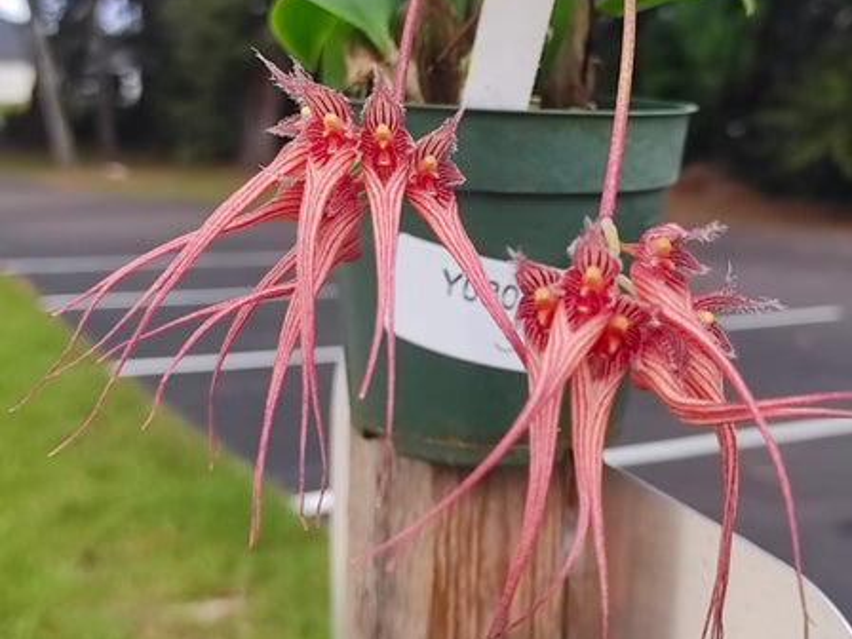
End to end, the green plastic pot @ <499, 217> spans about 0.13m.
The z-distance from the camera to the orchid flower @ <658, 358> is 0.35m.
Going straight from the orchid flower @ <658, 358> to the pink orchid flower @ <326, 236> covers 0.08m.
